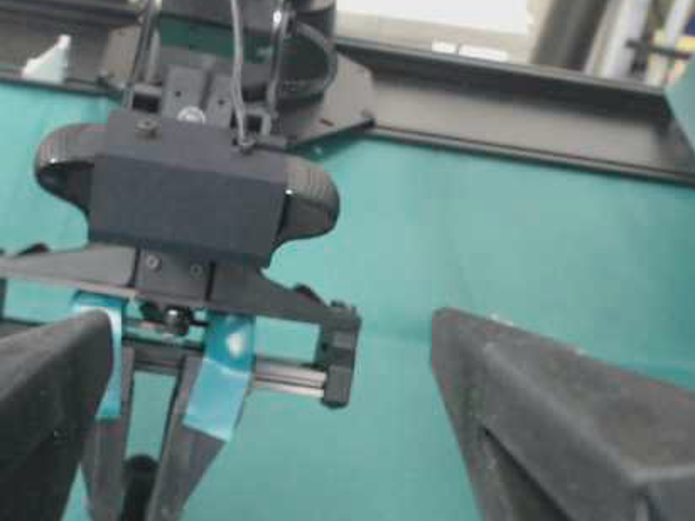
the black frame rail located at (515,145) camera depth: 33.6 in
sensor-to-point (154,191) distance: 11.6 in
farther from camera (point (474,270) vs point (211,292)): point (474,270)
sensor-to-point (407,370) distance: 22.9 in
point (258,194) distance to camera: 11.8 in
